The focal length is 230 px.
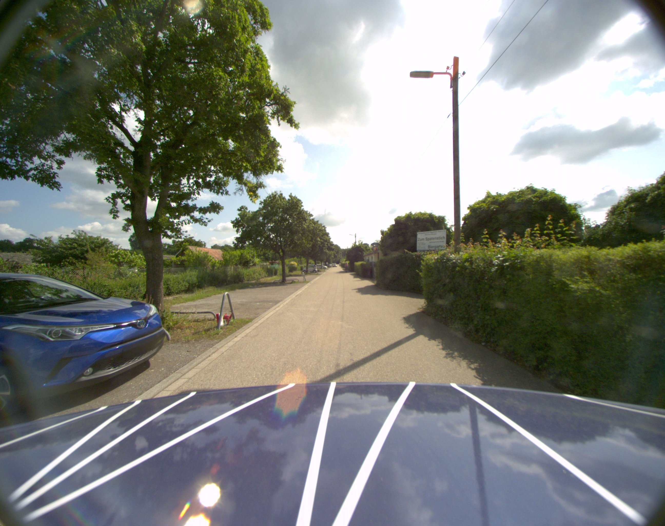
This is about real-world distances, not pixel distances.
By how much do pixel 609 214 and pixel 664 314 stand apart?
14.8m

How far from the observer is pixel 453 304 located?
17.7 ft

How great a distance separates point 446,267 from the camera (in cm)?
572

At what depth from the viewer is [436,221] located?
44.5 feet

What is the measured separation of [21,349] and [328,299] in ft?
29.5

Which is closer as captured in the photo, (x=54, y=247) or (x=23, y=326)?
(x=23, y=326)

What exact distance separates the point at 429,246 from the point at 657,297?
1050 centimetres

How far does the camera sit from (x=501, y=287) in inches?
159

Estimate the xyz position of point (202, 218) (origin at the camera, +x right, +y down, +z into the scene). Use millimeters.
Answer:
(-3939, -1411, 7003)

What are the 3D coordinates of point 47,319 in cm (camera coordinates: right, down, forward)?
(-377, 71, 307)

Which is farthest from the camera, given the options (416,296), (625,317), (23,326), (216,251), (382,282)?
(216,251)

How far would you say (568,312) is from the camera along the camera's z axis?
8.97 ft

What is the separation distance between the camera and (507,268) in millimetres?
3712

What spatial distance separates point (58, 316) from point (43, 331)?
27.2 inches

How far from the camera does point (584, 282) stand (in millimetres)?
2729

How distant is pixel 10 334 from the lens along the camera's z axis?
256cm

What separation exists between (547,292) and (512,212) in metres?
8.37

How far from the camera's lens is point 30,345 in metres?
2.53

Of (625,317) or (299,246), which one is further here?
(299,246)

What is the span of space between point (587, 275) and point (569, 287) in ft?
0.71

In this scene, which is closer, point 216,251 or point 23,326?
point 23,326

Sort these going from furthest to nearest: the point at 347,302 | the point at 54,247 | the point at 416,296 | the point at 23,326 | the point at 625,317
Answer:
1. the point at 54,247
2. the point at 416,296
3. the point at 347,302
4. the point at 23,326
5. the point at 625,317

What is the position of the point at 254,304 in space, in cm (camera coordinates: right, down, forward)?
(-344, 168, 1011)
